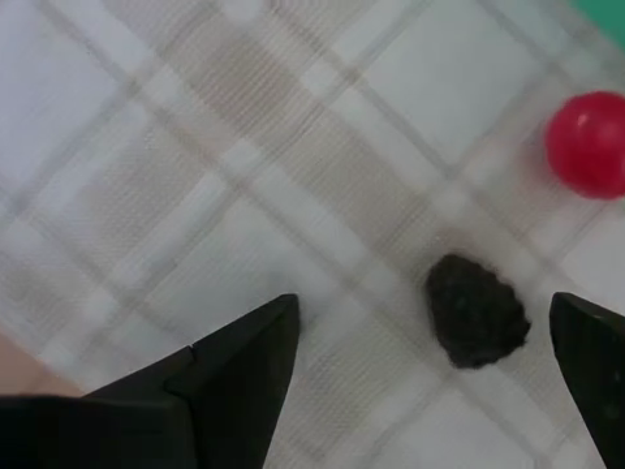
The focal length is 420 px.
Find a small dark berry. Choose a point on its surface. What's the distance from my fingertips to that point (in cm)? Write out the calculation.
Where the fingertips would meet: pixel (414, 312), depth ≈ 11.0 cm
Small dark berry: pixel (477, 310), depth ≈ 9.6 cm
Ahead = object depth - fingertip depth = 9.6 - 11.0 = -1.4 cm
Right of the fingertips ≈ 1.3 cm
Down from the fingertips ≈ -0.3 cm
Straight-line distance = √(ahead² + right² + down²) = √((-1.4)² + 1.3² + (-0.3)²) = 1.9 cm
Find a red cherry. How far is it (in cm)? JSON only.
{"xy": [604, 143], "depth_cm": 9.4}
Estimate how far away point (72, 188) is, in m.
0.101
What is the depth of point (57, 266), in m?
0.100
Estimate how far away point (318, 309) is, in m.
0.108
